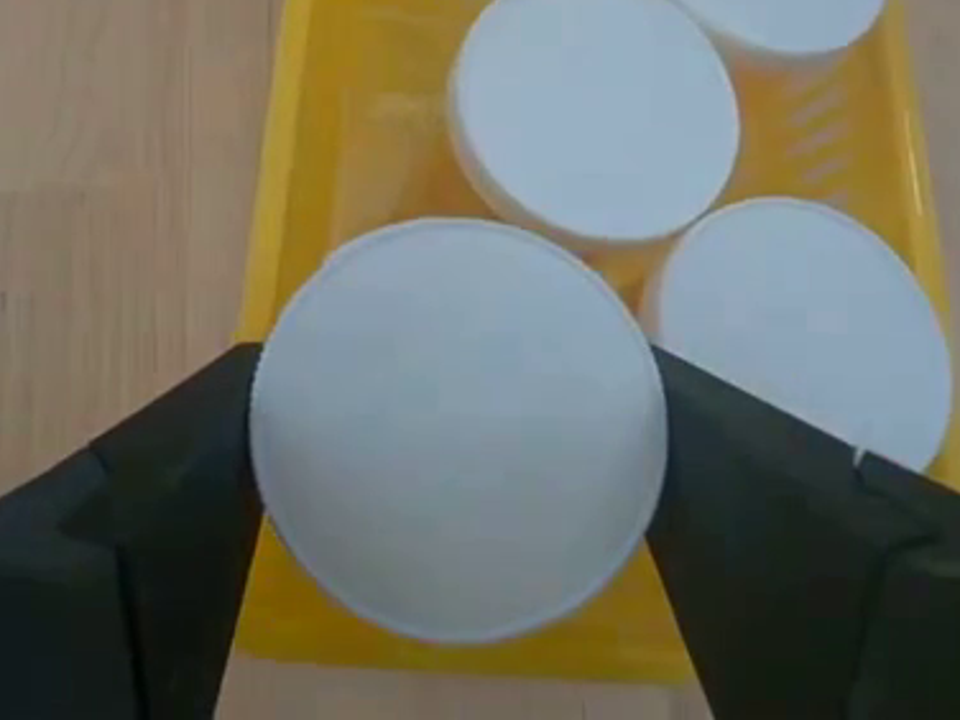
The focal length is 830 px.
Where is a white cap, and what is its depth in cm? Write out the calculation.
Pixel: (455, 402)
Opposite edges: (458, 220), (458, 642)
Size in the image = 642 - 220 = 422 px
True size ≈ 4.5 cm
Distance from the camera = focal length × true size / size in the image = 830 × 4.5 / 422 = 8.9 cm
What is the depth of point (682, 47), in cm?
13.0
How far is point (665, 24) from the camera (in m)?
0.131
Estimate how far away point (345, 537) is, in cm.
8.7
